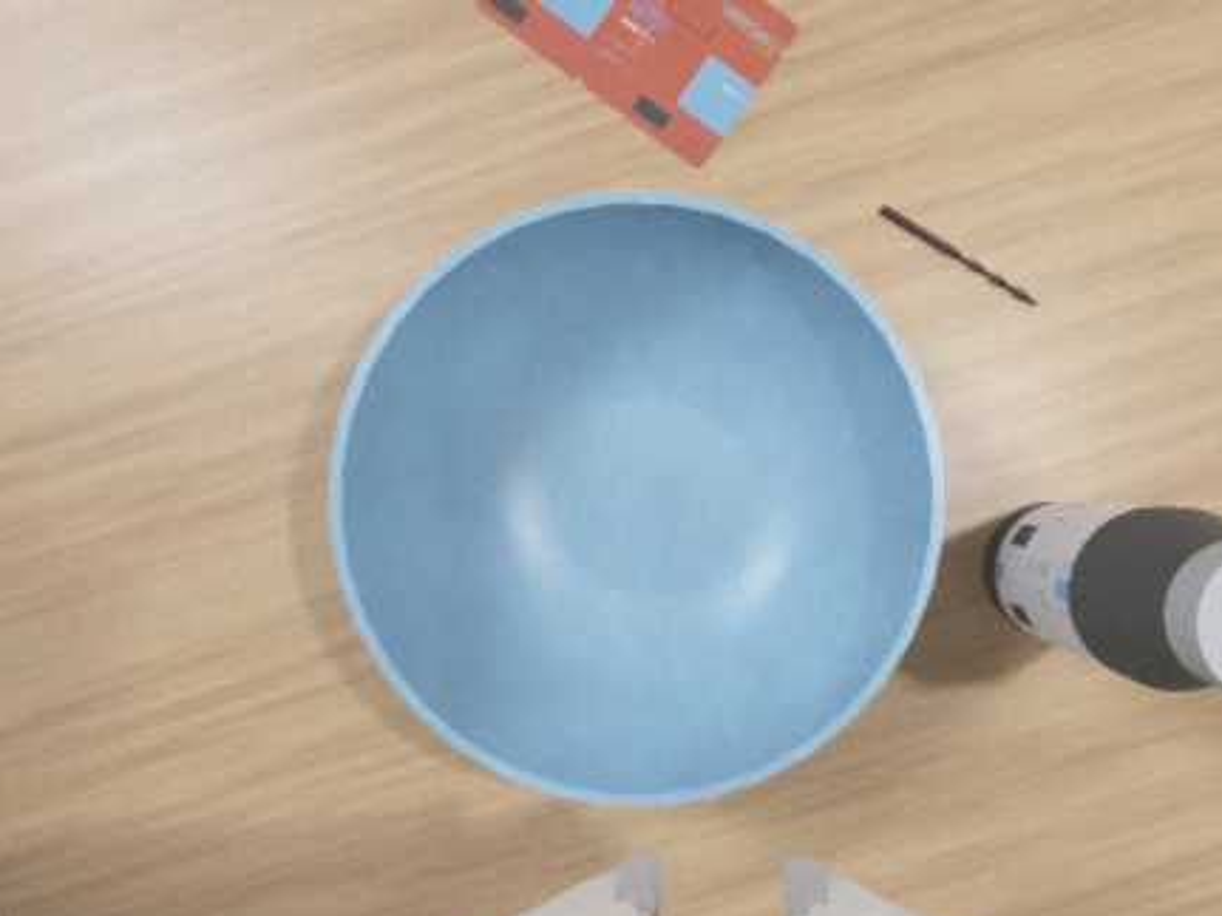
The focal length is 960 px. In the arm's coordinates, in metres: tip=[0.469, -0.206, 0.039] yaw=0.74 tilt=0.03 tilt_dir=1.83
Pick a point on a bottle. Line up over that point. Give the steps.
Bottle: pixel (1172, 596)
Spot straight below the gripper: (718, 738)
Gap right in the image ≈ 0.089 m
Gap up in the image ≈ 0.049 m
Image right, in the arm's axes = (cos(yaw), sin(yaw)) = (cos(0.74), sin(0.74)) = (0.738, 0.674)
Image up, in the arm's axes = (-sin(yaw), cos(yaw)) = (-0.674, 0.738)
Move = gap right × image right + gap up × image up = 0.089 × (0.738, 0.674) + 0.049 × (-0.674, 0.738) = (0.033, 0.096) m
Target = tip + move = (0.469, -0.206) + (0.033, 0.096) = (0.502, -0.110) m
Length of the move = √(0.033² + 0.096²) = 0.102 m
Already lined up (within 0.02 m)? 0.102 ≥ 0.02, so no
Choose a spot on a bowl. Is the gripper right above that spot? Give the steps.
Bowl: pixel (636, 497)
Spot straight below the gripper: (718, 738)
Gap right in the image ≈ -0.026 m
Gap up in the image ≈ 0.065 m
Image right, in the arm's axes = (cos(yaw), sin(yaw)) = (cos(0.74), sin(0.74)) = (0.738, 0.674)
Image up, in the arm's axes = (-sin(yaw), cos(yaw)) = (-0.674, 0.738)
Move = gap right × image right + gap up × image up = -0.026 × (0.738, 0.674) + 0.065 × (-0.674, 0.738) = (-0.063, 0.030) m
Target = tip + move = (0.469, -0.206) + (-0.063, 0.030) = (0.406, -0.176) m
Length of the move = √((-0.063)² + 0.030²) = 0.070 m
Lined up (within 0.02 m)? 0.070 ≥ 0.02, so no
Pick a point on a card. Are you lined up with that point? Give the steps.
Card: pixel (659, 58)
Spot straight below the gripper: (718, 738)
Gap right in the image ≈ -0.020 m
Gap up in the image ≈ 0.201 m
Image right, in the arm's axes = (cos(yaw), sin(yaw)) = (cos(0.74), sin(0.74)) = (0.738, 0.674)
Image up, in the arm's axes = (-sin(yaw), cos(yaw)) = (-0.674, 0.738)
Move = gap right × image right + gap up × image up = -0.020 × (0.738, 0.674) + 0.201 × (-0.674, 0.738) = (-0.150, 0.135) m
Target = tip + move = (0.469, -0.206) + (-0.150, 0.135) = (0.319, -0.071) m
Length of the move = √((-0.150)² + 0.135²) = 0.202 m
Lined up (within 0.02 m)? 0.202 ≥ 0.02, so no
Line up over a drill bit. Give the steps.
Drill bit: pixel (951, 250)
Spot straight below the gripper: (718, 738)
Gap right in the image ≈ 0.071 m
Gap up in the image ≈ 0.143 m
Image right, in the arm's axes = (cos(yaw), sin(yaw)) = (cos(0.74), sin(0.74)) = (0.738, 0.674)
Image up, in the arm's axes = (-sin(yaw), cos(yaw)) = (-0.674, 0.738)
Move = gap right × image right + gap up × image up = 0.071 × (0.738, 0.674) + 0.143 × (-0.674, 0.738) = (-0.044, 0.153) m
Target = tip + move = (0.469, -0.206) + (-0.044, 0.153) = (0.425, -0.053) m
Length of the move = √((-0.044)² + 0.153²) = 0.159 m
Already lined up (within 0.02 m)? 0.159 ≥ 0.02, so no
